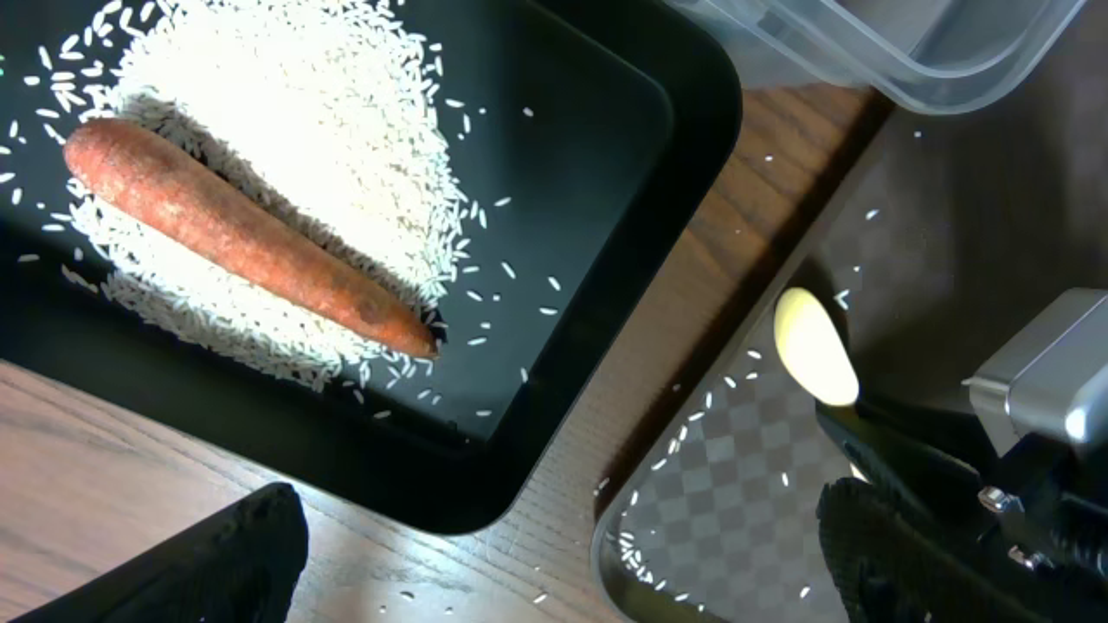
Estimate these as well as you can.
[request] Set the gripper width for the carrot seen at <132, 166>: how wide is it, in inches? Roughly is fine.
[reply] about 1 inch
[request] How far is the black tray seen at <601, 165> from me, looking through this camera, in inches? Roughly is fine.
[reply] about 8 inches
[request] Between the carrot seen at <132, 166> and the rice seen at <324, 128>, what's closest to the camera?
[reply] the carrot
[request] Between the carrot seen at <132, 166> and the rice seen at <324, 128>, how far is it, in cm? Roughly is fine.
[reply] about 6 centimeters
